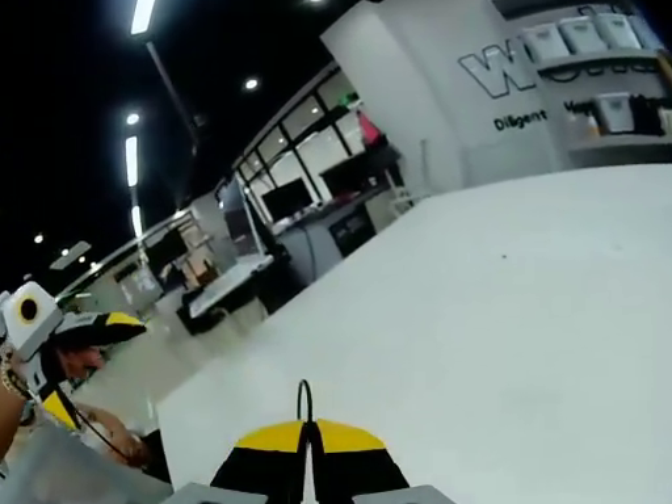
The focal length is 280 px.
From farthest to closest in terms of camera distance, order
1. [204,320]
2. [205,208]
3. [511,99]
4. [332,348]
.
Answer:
1. [205,208]
2. [204,320]
3. [511,99]
4. [332,348]

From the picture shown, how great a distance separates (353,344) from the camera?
393 mm

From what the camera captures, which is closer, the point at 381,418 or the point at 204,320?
the point at 381,418

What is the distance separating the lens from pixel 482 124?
1.91 metres

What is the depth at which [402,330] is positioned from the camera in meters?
0.37

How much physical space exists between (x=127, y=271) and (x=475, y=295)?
5.62 m

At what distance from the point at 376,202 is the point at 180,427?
7.569 ft

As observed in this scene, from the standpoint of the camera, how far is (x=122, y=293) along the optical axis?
404.6 cm

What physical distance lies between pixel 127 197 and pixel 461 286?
4.70m

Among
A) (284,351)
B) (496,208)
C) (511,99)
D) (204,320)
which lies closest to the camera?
(284,351)

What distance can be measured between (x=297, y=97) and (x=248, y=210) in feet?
11.14

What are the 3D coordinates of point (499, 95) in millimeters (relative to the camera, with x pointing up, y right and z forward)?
(1353, 1392, 1765)

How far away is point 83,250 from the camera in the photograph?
125.39 inches

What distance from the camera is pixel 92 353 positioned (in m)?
0.20

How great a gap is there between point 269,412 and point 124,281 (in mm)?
5433

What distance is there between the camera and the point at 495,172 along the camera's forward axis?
99.5 centimetres

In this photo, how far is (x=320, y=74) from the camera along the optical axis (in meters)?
3.02

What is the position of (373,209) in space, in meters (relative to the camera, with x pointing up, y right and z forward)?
(0.380, 0.333, 2.431)

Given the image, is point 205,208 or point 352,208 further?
point 205,208

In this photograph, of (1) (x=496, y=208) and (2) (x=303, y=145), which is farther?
(2) (x=303, y=145)

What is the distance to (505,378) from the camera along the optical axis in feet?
0.69

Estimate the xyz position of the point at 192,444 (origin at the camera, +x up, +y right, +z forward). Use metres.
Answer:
(-0.275, -0.205, 0.289)

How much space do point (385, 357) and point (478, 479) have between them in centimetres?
20.8
